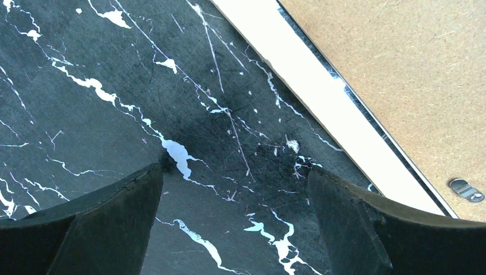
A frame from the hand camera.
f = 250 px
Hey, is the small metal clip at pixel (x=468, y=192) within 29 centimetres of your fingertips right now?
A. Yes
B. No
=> A
